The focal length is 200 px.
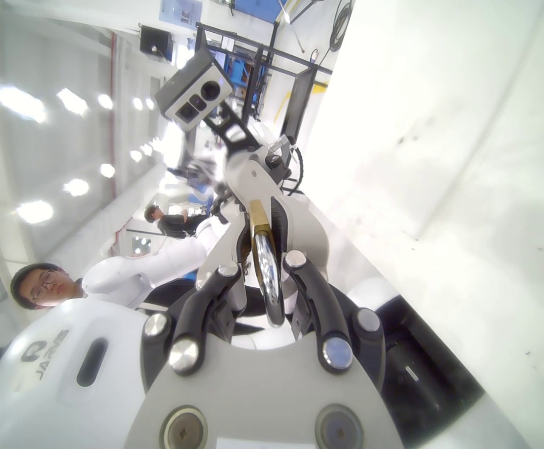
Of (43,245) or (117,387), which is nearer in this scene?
(117,387)

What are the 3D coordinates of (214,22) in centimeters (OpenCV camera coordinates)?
(-96.0, -357.5, 353.9)

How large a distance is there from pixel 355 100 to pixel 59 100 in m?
4.96

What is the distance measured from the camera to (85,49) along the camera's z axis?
337.7 cm

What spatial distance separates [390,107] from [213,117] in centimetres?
30.6

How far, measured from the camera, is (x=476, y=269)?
0.647 feet

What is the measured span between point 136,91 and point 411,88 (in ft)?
19.50

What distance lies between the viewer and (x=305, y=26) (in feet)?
7.96

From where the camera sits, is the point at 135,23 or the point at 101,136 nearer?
the point at 135,23

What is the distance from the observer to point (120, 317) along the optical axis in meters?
0.35

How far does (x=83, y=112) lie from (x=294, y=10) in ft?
13.55

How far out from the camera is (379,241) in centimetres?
32.9

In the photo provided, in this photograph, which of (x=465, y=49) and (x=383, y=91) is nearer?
(x=465, y=49)

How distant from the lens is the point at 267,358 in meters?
0.06

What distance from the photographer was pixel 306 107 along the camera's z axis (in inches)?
47.47

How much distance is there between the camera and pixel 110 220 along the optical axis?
456.9cm

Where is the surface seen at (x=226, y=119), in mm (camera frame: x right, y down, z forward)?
(-47, -113, 235)
